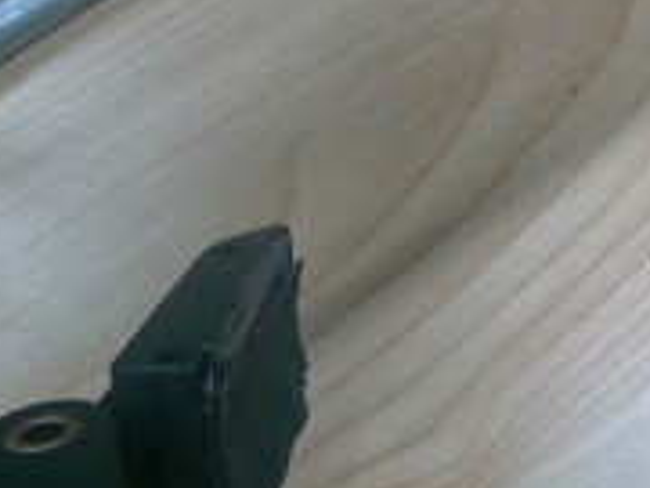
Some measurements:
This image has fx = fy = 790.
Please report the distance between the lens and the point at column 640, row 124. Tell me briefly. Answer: 163 mm, roughly.
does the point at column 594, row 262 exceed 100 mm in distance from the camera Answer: yes
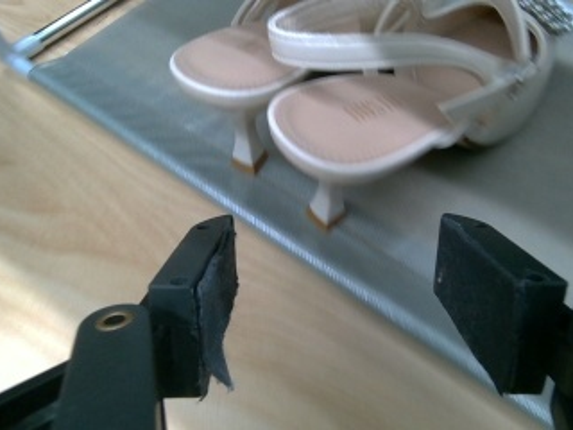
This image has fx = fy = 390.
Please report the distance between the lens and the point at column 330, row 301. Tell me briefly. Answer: 179 mm, roughly.
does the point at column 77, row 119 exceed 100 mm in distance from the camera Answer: yes
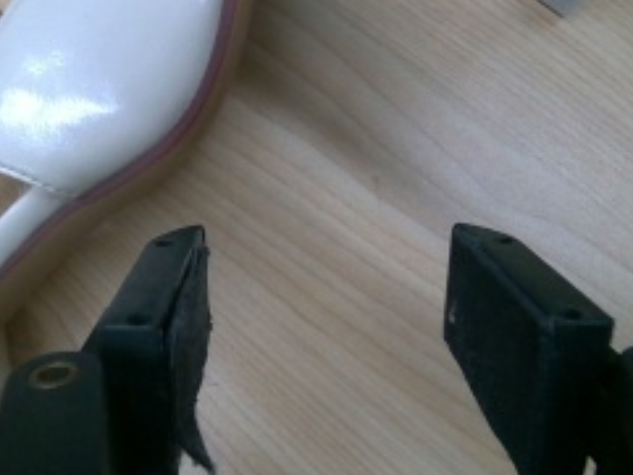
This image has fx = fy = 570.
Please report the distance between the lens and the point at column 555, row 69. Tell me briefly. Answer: 191 mm, roughly.
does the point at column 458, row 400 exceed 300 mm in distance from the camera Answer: no
